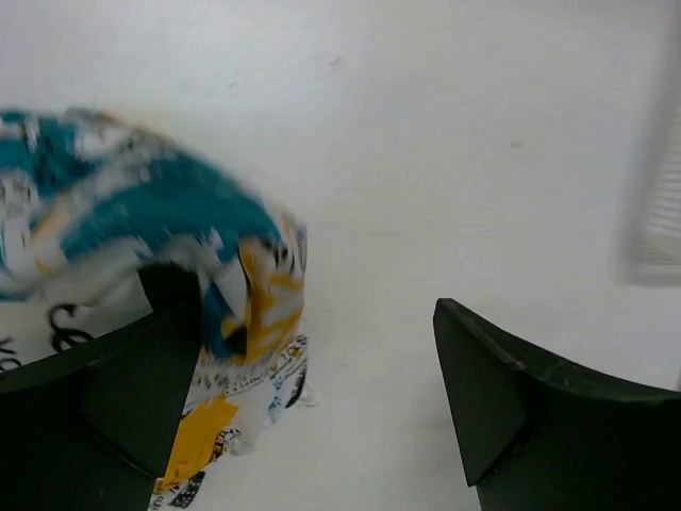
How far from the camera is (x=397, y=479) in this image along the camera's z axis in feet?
1.652

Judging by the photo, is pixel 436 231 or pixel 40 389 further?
pixel 436 231

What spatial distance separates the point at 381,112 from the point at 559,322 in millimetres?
352

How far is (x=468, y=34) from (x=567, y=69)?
0.130 meters

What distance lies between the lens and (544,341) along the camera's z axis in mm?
529

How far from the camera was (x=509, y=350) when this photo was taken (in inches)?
3.74

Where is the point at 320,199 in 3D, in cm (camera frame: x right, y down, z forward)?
(-1.5, -5.6, 39.0)

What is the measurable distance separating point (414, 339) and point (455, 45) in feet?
0.988

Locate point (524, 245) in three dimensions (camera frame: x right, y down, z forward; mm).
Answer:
(215, -16, 481)

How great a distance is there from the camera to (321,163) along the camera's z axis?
38.3cm

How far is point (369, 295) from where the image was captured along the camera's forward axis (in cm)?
43.0

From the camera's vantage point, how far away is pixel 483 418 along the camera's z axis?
10.2 centimetres

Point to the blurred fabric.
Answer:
(138,234)

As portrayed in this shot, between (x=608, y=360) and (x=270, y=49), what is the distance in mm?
583

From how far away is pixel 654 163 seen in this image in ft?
1.664

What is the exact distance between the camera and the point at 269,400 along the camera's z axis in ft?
1.380

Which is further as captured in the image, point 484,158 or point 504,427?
point 484,158

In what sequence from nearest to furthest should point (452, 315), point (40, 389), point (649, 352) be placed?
point (40, 389) → point (452, 315) → point (649, 352)
